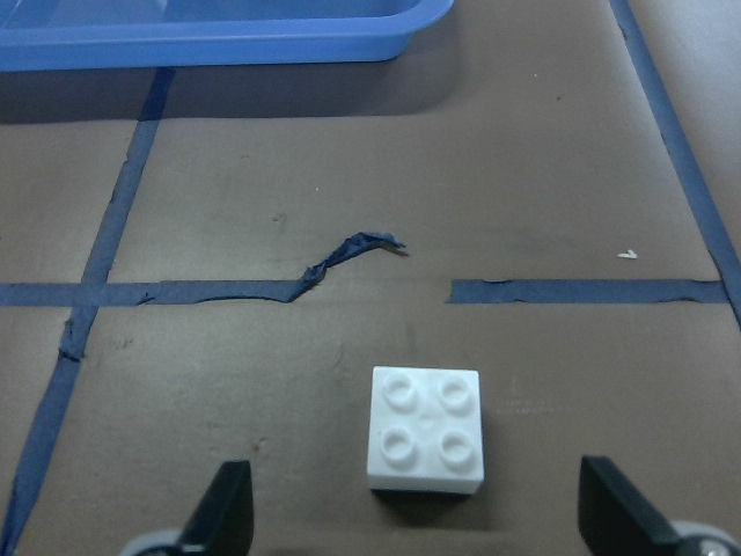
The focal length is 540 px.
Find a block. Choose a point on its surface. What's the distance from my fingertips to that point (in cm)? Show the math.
Where the fingertips would meet: at (413, 475), depth ~ 16.0 cm
Block: at (425, 410), depth ~ 15.5 cm
Ahead = object depth - fingertip depth = 15.5 - 16.0 = -0.5 cm
Right of the fingertips ~ 0.3 cm
Down from the fingertips ~ -2.1 cm
Distance = sqrt(ahead**2 + right**2 + down**2) = sqrt((-0.5)**2 + 0.3**2 + (-2.1)**2) = 2.2 cm
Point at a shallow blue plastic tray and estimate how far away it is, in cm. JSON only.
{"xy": [44, 34], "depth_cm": 23.7}
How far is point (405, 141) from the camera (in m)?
0.24
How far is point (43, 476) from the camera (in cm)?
16.7
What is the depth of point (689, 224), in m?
0.21
